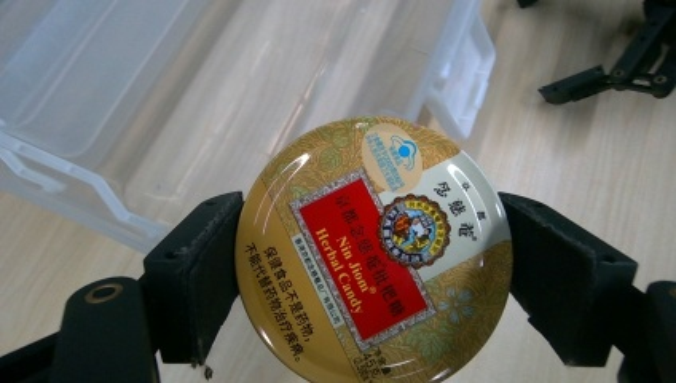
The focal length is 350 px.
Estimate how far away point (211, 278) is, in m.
0.075
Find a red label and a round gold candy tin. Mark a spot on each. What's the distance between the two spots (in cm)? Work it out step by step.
Red label: pixel (373, 283), depth ≈ 8.1 cm
Round gold candy tin: pixel (373, 256), depth ≈ 8.2 cm
Gap across the image ≈ 0.6 cm
Depth gap = 8.2 - 8.1 = 0.1 cm
Total distance = √(gap across the image² + depth gap²) = √(0.6² + 0.1²) = 0.6 cm
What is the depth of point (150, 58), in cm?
29.0
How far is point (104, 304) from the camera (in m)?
0.060
